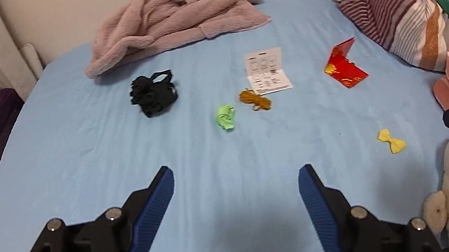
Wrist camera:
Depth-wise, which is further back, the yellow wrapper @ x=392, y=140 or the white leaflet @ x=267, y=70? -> white leaflet
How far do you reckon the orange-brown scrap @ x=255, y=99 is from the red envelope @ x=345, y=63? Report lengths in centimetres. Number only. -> 27.1
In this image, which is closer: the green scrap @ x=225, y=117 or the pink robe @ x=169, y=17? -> green scrap
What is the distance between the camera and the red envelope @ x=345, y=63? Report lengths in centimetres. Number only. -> 51.8
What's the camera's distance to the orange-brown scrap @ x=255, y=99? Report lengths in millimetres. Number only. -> 457
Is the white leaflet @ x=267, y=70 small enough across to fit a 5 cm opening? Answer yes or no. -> no
